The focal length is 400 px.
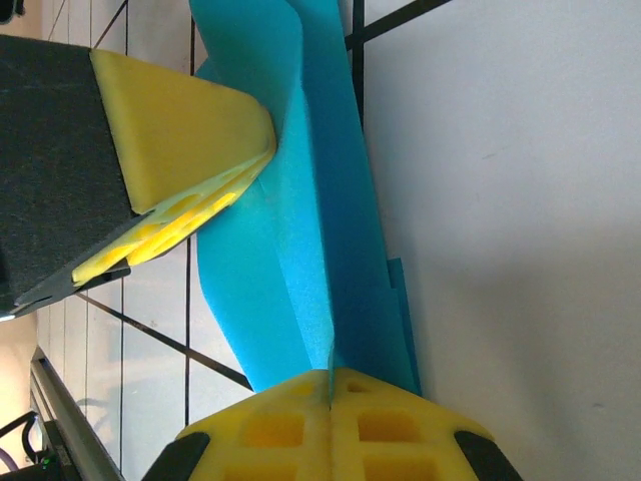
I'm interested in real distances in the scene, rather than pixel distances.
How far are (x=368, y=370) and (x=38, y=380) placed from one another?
626 millimetres

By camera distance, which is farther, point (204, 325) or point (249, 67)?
point (204, 325)

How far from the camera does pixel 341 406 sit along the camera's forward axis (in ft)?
0.234

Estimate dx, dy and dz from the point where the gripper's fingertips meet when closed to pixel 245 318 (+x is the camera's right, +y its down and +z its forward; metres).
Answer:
(-0.026, -0.011, 0.034)

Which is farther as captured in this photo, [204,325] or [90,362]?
[90,362]

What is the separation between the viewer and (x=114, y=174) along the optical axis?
0.271 ft

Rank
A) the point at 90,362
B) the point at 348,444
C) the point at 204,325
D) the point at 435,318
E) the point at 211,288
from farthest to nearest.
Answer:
1. the point at 90,362
2. the point at 204,325
3. the point at 211,288
4. the point at 435,318
5. the point at 348,444

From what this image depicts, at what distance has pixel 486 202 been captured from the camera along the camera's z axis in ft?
0.244

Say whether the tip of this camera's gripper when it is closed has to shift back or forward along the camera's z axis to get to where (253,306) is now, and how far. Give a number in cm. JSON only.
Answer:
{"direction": "forward", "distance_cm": 3.1}

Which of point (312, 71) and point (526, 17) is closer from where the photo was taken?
point (526, 17)

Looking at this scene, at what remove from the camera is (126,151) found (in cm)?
8.2

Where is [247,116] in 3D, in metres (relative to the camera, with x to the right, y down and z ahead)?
(-0.018, -0.032, 0.100)

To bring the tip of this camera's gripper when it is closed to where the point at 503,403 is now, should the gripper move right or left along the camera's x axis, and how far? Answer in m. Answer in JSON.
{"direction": "right", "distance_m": 0.031}

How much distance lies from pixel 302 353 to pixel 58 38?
0.514 meters

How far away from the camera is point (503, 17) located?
7.2 cm

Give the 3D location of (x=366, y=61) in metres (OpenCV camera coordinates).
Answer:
(0.011, -0.045, 0.097)

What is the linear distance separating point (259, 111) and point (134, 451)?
8.64 inches

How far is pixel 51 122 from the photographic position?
0.080 m

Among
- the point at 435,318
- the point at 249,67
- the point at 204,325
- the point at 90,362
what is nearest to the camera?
the point at 435,318

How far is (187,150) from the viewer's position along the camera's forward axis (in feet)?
0.292

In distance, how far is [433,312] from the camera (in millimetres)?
83

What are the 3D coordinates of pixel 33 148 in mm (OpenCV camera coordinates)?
(-59, -20, 81)

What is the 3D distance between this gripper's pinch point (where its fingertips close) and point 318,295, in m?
0.023

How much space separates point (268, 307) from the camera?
0.119 metres

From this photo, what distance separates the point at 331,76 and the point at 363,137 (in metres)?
0.017

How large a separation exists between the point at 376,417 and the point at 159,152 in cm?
6.9
